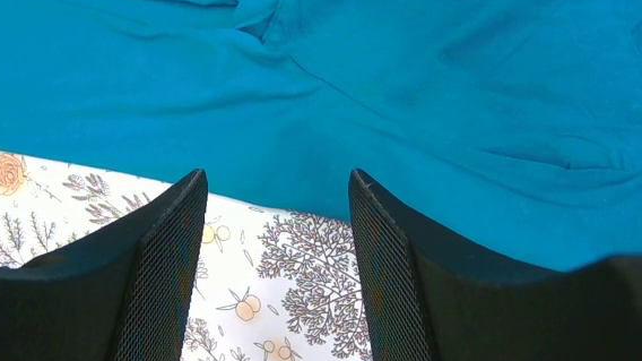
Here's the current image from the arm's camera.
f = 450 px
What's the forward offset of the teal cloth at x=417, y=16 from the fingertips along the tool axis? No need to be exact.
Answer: About 4 in
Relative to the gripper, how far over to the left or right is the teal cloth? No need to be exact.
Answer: Right by 3 in
